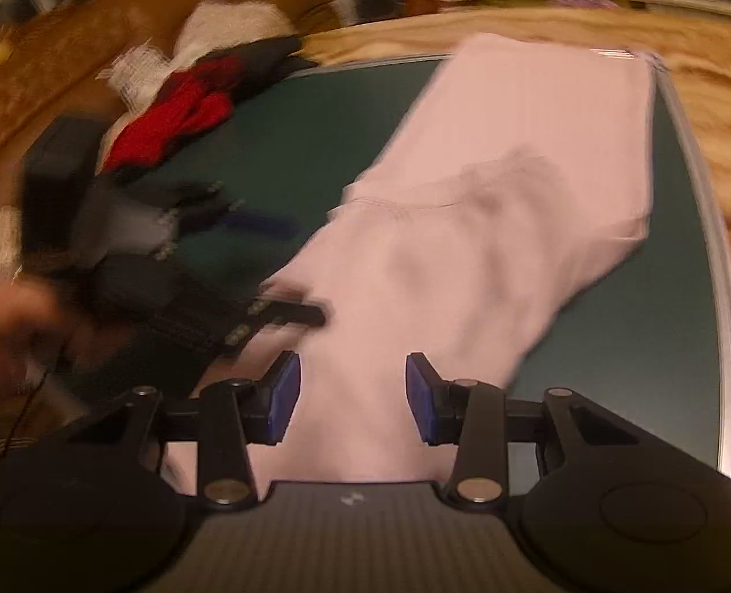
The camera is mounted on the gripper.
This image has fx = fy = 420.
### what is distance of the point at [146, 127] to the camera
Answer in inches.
Depth: 21.8 inches.

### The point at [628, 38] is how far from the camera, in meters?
The point at [628, 38] sits about 0.442 meters away.

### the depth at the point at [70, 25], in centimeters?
About 119.9 centimeters.

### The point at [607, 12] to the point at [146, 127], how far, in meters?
Roughly 0.785 meters.

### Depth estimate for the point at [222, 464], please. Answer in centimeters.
Looks like 6.3 centimeters.

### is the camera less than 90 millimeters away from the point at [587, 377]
No

